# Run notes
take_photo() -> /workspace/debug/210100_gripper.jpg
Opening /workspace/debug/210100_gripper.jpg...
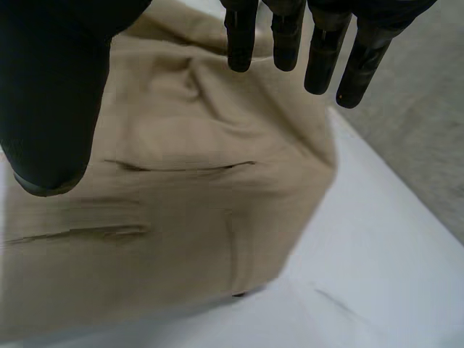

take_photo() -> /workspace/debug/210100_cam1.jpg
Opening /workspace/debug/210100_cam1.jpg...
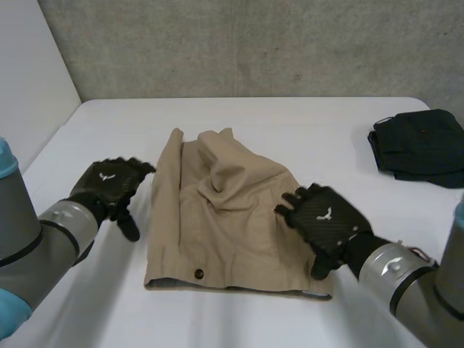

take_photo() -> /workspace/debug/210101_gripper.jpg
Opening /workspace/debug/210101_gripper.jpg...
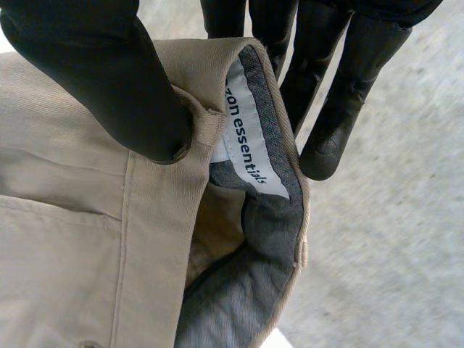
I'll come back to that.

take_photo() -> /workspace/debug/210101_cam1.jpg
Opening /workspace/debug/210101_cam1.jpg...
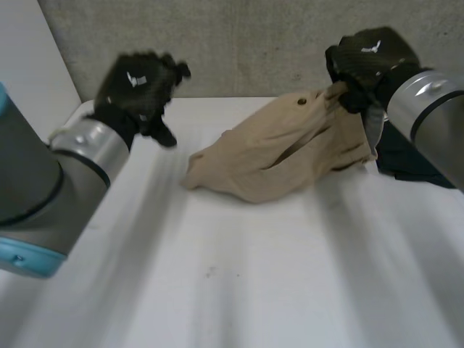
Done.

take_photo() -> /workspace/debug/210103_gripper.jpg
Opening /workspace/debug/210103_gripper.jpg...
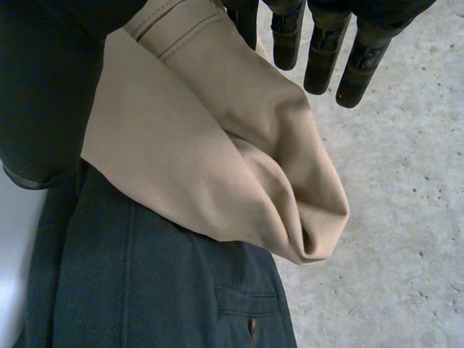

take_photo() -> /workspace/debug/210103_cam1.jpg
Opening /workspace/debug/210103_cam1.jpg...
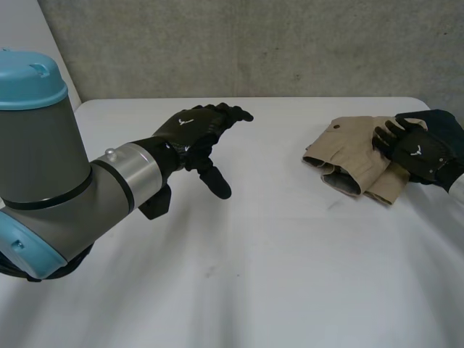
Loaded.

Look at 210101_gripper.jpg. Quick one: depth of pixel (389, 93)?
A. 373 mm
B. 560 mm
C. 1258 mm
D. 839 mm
B.
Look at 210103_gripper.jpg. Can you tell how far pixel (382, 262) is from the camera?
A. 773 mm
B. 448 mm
B.
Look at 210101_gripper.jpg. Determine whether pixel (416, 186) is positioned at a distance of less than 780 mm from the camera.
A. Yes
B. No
A.
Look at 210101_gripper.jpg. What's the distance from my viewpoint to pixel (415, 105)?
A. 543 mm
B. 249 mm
A.
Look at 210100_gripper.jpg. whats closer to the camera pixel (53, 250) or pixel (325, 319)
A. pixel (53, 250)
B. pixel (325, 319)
A.
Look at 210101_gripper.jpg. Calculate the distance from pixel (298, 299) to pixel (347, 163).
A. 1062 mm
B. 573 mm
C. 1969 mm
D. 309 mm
D.
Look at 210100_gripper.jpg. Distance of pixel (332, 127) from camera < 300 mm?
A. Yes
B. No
B.
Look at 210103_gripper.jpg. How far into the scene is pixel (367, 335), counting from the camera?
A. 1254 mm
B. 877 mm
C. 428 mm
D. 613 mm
C.
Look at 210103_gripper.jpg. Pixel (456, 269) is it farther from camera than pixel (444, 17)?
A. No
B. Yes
A.
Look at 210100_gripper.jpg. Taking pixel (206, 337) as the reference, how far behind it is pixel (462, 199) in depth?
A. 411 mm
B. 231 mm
A.
